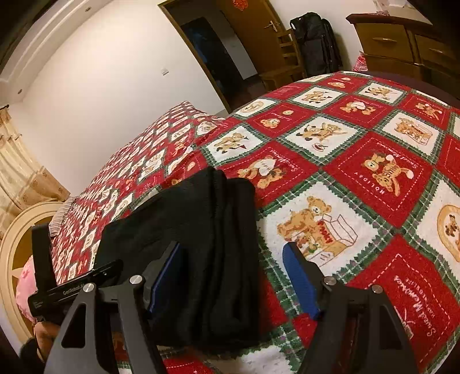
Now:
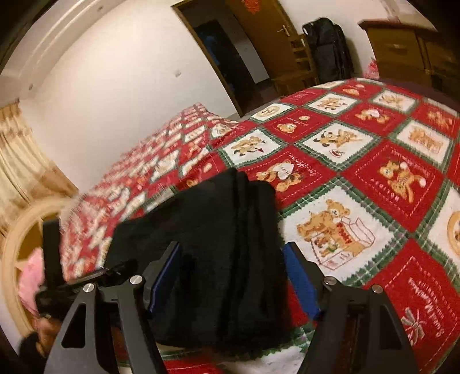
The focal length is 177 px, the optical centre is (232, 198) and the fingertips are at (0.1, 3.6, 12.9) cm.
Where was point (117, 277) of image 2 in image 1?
[104, 278]
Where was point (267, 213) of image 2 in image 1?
[246, 212]
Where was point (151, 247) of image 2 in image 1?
[138, 247]
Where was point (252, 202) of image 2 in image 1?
[231, 200]
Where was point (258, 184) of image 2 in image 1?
[238, 182]
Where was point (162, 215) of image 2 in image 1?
[145, 215]
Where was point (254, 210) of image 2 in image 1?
[231, 208]
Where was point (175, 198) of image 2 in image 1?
[157, 198]
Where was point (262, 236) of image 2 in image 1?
[239, 236]
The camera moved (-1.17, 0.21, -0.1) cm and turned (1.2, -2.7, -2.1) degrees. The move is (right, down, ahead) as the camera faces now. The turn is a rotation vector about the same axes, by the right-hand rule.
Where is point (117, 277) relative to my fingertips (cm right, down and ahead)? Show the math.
In image 1: (104, 278)
Lens distortion: too large to triangulate
Depth ≈ 14.7 cm
Right of the camera ≈ -12.4 cm
Down from the camera ≈ 8.5 cm
From the fingertips = (right, down, depth) - fingertips = (-12.4, 8.5, 14.7) - (0.1, 3.6, 12.9) = (-12.5, 4.9, 1.8) cm
Between the fingers? no
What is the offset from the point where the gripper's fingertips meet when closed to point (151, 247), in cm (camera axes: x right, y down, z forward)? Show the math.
In image 1: (138, 247)
Lens distortion: too large to triangulate
Depth ≈ 16.1 cm
Right of the camera ≈ -8.1 cm
Down from the camera ≈ 4.9 cm
From the fingertips = (right, down, depth) - fingertips = (-8.1, 4.9, 16.1) - (0.1, 3.6, 12.9) = (-8.2, 1.3, 3.2) cm
Between the fingers? no
